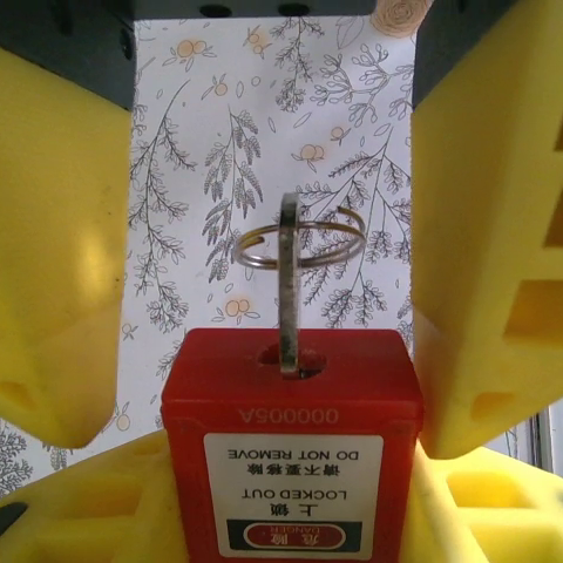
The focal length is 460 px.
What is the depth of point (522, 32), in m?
0.041
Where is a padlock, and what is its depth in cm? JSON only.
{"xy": [292, 425], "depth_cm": 6.5}
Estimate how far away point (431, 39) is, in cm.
7.3
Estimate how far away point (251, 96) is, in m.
0.282
